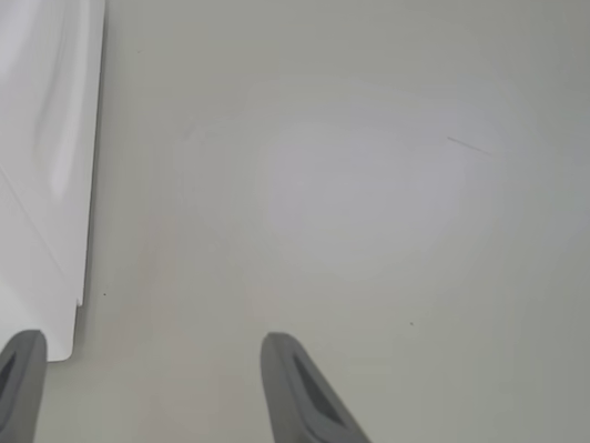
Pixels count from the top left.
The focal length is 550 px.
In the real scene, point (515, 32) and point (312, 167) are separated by 24 cm, point to point.
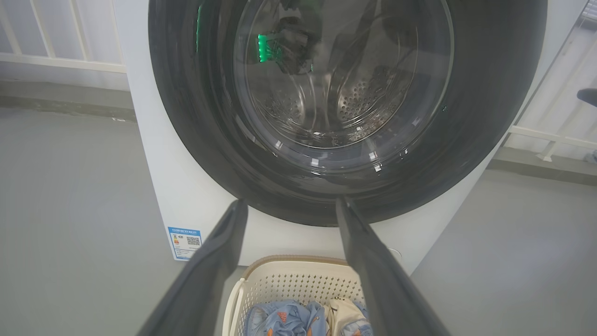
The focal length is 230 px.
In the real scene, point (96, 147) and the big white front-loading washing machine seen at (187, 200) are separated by 82 cm, point to point.
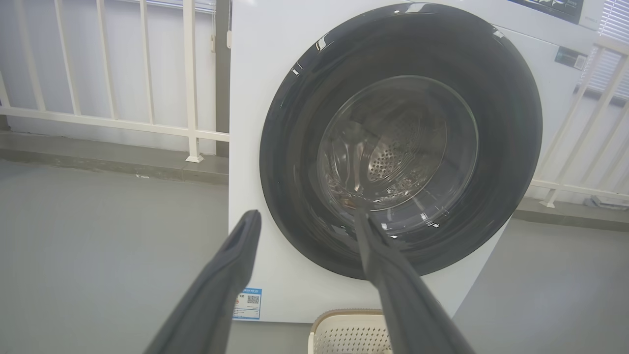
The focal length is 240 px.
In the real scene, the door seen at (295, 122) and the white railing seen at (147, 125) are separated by 123 cm, point to point.
